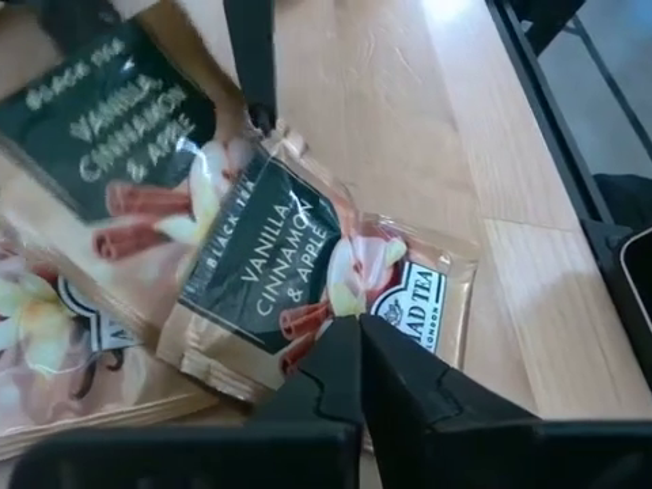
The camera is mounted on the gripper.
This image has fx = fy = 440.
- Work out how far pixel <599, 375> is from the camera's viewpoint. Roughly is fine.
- 13 cm.
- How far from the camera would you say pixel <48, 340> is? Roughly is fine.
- 9 cm.
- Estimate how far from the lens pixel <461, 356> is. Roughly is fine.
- 12 cm.
